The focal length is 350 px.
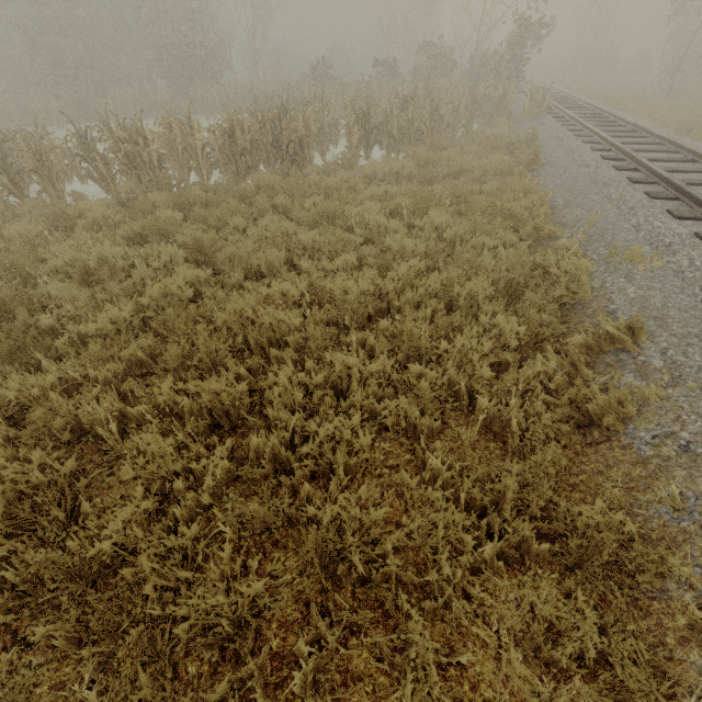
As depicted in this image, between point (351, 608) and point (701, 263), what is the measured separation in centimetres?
600

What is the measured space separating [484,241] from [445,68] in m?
23.0

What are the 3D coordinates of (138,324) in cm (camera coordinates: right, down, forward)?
(-291, -37, 482)

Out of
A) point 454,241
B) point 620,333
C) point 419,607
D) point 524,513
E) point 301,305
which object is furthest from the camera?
point 454,241

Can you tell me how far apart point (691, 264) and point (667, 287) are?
2.31 ft

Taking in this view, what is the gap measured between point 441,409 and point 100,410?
10.3ft

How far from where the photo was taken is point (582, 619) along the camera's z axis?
2.13 metres

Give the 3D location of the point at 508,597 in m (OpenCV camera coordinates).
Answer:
(1.10, 1.72, 2.45)

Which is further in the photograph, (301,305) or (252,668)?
(301,305)

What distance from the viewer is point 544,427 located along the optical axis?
3266 millimetres

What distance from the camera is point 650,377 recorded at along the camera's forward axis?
11.4ft

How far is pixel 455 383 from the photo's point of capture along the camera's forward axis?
3.68 metres

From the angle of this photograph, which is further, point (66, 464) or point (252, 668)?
point (66, 464)

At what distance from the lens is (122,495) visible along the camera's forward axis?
311cm

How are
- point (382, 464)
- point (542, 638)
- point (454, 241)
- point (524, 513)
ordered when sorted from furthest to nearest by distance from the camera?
1. point (454, 241)
2. point (382, 464)
3. point (524, 513)
4. point (542, 638)

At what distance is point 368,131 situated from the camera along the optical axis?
39.6 ft

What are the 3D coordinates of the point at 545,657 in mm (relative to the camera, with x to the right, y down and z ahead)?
(1183, 1863, 2133)

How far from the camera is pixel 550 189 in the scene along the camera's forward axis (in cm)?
762

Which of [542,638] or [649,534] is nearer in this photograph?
[542,638]

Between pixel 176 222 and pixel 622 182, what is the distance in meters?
9.36

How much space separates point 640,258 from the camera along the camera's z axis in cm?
500

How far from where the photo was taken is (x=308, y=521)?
280 cm
